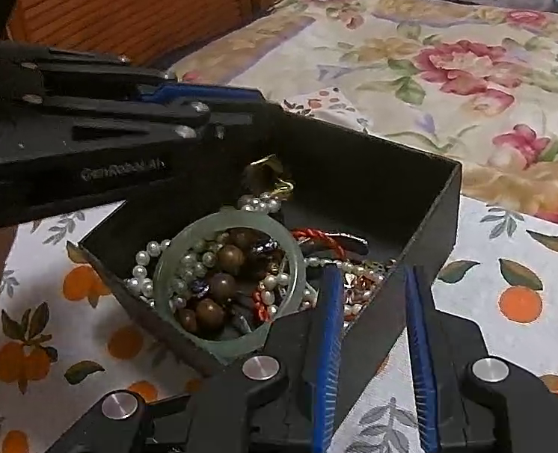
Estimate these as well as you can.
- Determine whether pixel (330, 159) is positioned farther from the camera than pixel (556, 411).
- Yes
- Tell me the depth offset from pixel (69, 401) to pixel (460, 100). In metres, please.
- 0.601 m
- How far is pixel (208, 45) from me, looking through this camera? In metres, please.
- 1.037 m
